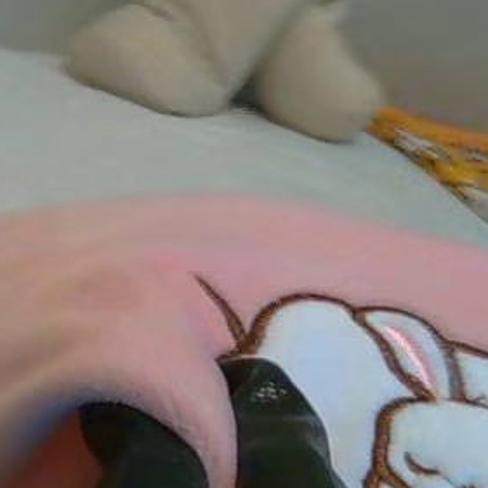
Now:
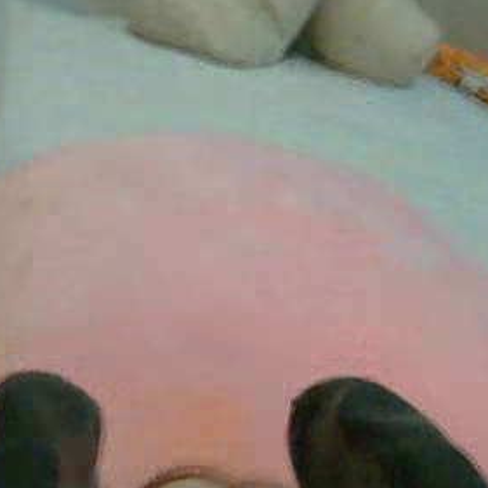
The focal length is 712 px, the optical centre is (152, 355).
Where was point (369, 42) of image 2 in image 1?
[312, 99]
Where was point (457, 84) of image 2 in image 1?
[395, 146]
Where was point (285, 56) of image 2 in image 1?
[228, 106]
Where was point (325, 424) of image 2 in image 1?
on the gripper
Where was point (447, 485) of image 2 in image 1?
on the gripper
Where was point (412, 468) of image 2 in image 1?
on the gripper
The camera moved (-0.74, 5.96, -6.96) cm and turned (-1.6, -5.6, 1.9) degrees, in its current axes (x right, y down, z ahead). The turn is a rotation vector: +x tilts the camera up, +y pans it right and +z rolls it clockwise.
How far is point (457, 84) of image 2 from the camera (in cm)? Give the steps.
Match in image 1: (395, 146)
Lens distortion: small
With the camera's turn undone = (395, 146) rotated by (1.6, 5.6, -1.9) degrees = (470, 106)
Shift in y = 106 - 84 = 22 px
Pixels from centre = 106 - 355 = -249 px
Depth = (focal length × move down - pixels from centre × move ahead) / shift = (712 × 5.96 - (-249) × (-6.96)) / 22 = (4243.52 - 1733.04) / 22 = 2510.48 / 22 = 114.1 cm
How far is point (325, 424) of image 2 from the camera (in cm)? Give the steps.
Match in image 1: it moves with the camera, so can't triangulate
Depth by eye ≈ 9.7 cm
